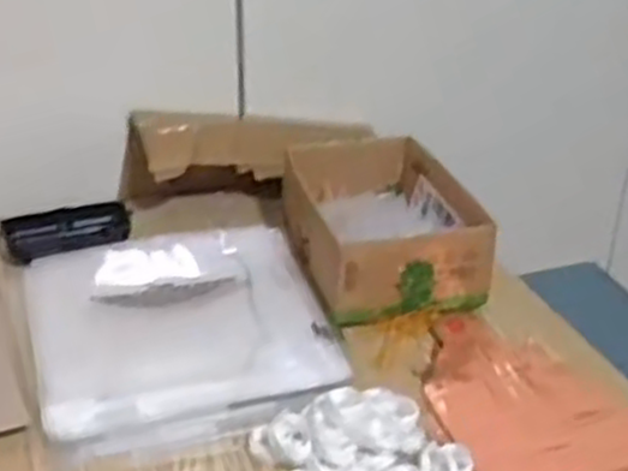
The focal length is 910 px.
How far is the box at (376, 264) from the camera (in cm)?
74.2
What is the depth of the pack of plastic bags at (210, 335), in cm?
68.2
